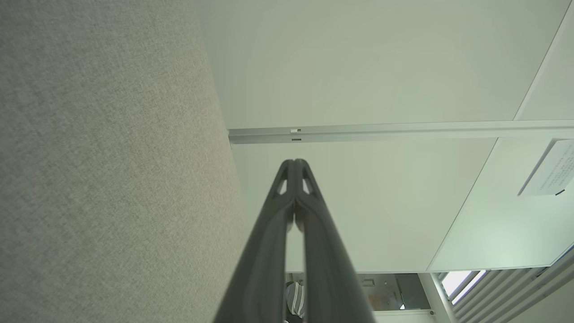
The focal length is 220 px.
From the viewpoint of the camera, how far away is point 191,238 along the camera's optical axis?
25.5 centimetres

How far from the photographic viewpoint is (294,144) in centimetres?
77.7

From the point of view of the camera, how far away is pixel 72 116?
0.126 metres

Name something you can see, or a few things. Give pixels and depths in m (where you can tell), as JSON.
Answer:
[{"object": "bright window", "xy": [455, 281]}, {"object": "printed notice", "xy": [549, 168]}, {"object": "metal rail", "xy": [381, 131], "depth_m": 0.713}]

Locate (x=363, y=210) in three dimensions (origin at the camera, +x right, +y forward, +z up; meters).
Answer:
(0.322, 0.920, -0.237)

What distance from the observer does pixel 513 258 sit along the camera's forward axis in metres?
1.010

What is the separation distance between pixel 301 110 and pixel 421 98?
360 mm

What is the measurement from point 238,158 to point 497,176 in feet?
3.094

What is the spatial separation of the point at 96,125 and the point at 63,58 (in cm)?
4.3

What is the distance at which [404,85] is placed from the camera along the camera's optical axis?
62.8 centimetres

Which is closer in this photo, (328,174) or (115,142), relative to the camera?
(115,142)

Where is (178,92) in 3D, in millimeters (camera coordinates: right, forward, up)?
(-121, 242, 70)

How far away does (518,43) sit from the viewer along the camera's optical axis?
20.89 inches

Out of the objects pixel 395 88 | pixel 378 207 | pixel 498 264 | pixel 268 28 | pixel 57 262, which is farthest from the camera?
pixel 498 264

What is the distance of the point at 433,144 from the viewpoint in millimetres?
718

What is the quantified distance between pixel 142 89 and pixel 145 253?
14.0cm

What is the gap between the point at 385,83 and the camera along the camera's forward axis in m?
0.632

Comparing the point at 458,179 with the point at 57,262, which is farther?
the point at 458,179
